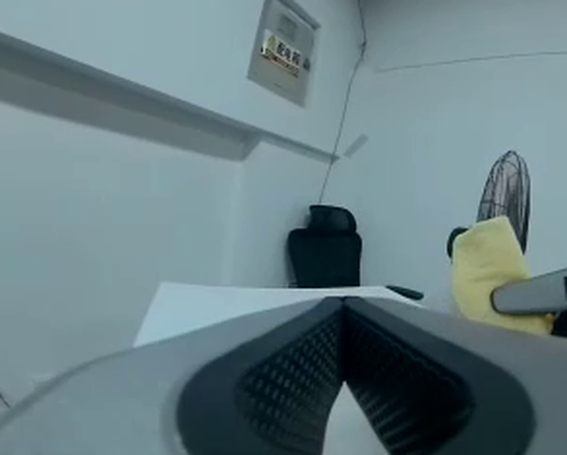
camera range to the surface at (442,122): 1.44 m
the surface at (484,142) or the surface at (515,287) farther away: The surface at (484,142)
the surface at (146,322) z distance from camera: 0.37 m
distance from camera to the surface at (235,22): 1.08 m
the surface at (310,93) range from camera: 1.53 m
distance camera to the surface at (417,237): 1.58 m
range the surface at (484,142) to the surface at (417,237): 0.66 m
